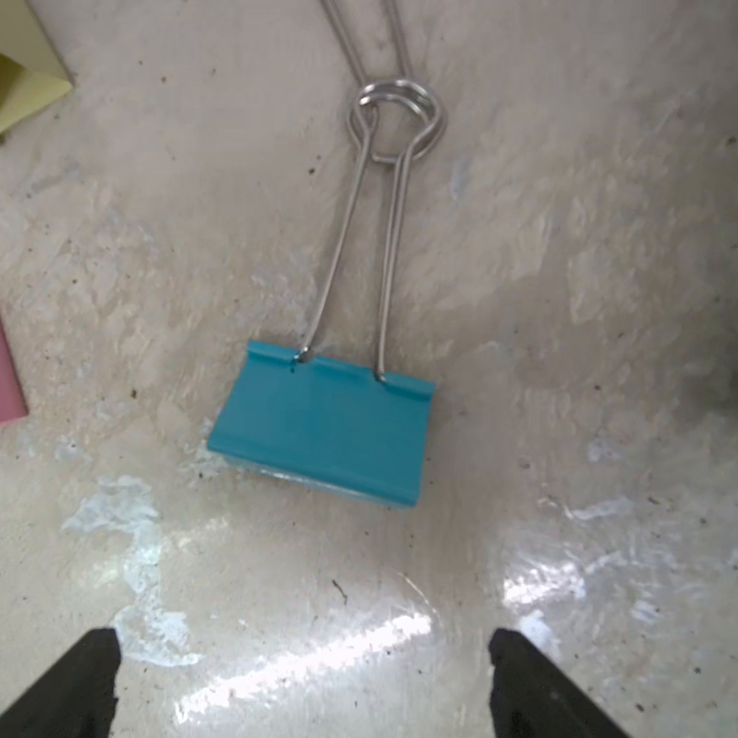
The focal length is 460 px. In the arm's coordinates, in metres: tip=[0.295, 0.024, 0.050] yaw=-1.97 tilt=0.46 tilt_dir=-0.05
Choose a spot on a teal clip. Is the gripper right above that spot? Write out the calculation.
Teal clip: pixel (325, 422)
Where the gripper would land: (327, 583)
Gap right in the image: about 0.002 m
Gap up in the image: about 0.045 m
Image right, in the arm's axes = (cos(yaw), sin(yaw)) = (cos(-1.97), sin(-1.97)) = (-0.389, -0.921)
Image up, in the arm's axes = (-sin(yaw), cos(yaw)) = (0.921, -0.389)
Move = gap right * image right + gap up * image up = 0.002 * (-0.389, -0.921) + 0.045 * (0.921, -0.389) = (0.041, -0.019) m
Target = tip + move = (0.295, 0.024) + (0.041, -0.019) = (0.336, 0.005) m
Length of the move = sqrt(0.041^2 + (-0.019)^2) = 0.045 m
Lined up (within 0.02 m)? 0.045 >= 0.02, so no
